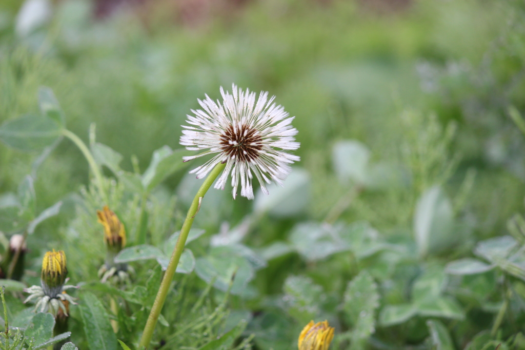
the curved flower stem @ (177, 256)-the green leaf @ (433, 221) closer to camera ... The curved flower stem
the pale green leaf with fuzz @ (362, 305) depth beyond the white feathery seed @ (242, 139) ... 0.06 m
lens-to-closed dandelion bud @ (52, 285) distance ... 0.20 m
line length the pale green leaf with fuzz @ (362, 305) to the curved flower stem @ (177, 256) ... 0.10 m
